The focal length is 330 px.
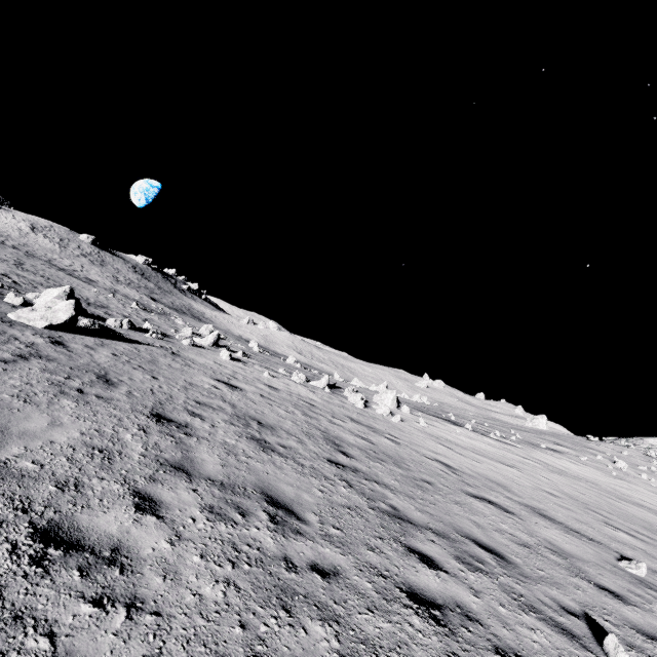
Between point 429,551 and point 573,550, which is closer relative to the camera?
point 429,551

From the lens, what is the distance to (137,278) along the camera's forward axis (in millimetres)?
79062

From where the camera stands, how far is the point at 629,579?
275 inches

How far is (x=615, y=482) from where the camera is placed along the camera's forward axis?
18.5m

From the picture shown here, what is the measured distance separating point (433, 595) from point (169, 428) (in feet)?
17.6

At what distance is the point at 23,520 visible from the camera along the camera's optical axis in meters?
3.17

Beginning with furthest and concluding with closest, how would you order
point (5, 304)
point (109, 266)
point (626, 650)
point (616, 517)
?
1. point (109, 266)
2. point (5, 304)
3. point (616, 517)
4. point (626, 650)

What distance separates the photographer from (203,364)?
1574cm

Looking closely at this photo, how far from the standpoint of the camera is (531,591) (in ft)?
17.0

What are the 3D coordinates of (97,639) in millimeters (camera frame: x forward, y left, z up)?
(2385, 1681, -2254)

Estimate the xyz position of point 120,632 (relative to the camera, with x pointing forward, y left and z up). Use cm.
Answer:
(248, 157, -230)

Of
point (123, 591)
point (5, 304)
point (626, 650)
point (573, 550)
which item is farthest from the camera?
point (5, 304)

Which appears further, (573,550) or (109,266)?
(109,266)

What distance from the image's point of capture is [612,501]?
1434cm

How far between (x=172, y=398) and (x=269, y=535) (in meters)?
5.57

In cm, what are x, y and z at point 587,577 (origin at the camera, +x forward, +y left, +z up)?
(641, -506, -486)

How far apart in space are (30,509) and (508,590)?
250 inches

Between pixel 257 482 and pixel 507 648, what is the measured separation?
12.8 feet

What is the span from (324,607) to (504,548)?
15.9ft

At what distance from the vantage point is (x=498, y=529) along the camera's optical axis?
289 inches

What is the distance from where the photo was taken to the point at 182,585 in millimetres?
3086

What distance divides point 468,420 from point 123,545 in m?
27.1

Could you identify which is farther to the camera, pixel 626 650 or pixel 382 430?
pixel 382 430
